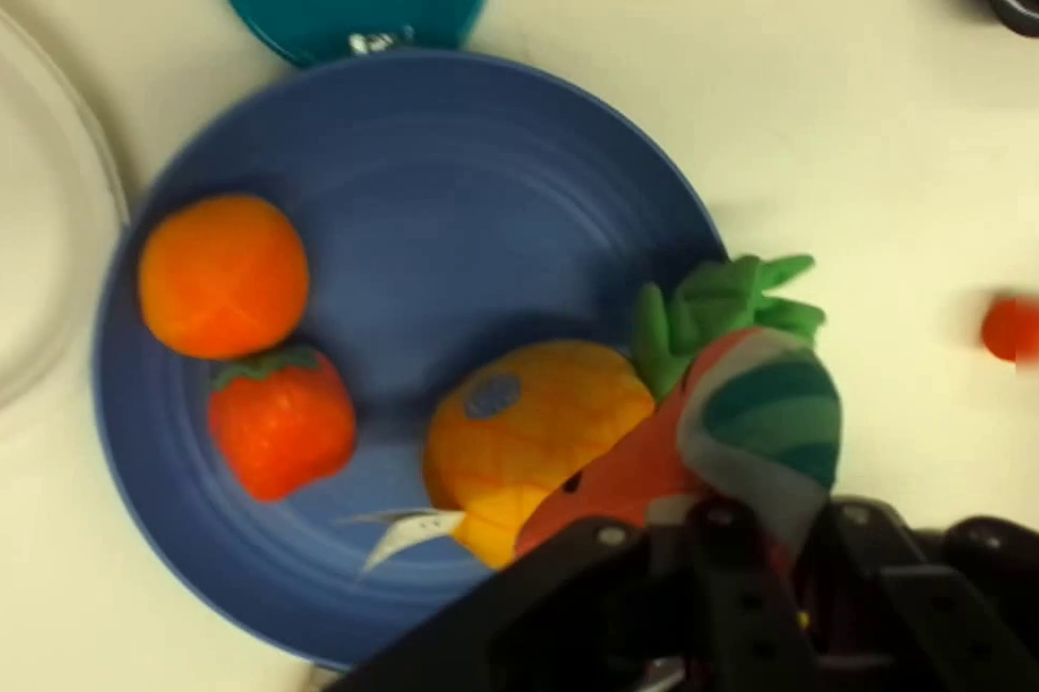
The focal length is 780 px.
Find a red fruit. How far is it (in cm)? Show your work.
Location: (282, 431)
Endpoints: (261, 378), (310, 482)
Apparent span = sqrt((310 - 261)^2 + (482 - 378)^2) = 115 px
Actual span: about 4.4 cm
Depth = focal length * actual span / apparent span = 780 * 4.4 / 115 = 29.8 cm
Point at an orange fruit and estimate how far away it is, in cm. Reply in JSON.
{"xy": [223, 278], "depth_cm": 25.7}
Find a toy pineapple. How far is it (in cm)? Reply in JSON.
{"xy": [526, 414], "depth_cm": 26.8}
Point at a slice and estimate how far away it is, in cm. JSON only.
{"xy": [779, 409], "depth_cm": 13.9}
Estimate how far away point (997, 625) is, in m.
0.094
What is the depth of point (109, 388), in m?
0.277
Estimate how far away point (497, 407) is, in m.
0.273
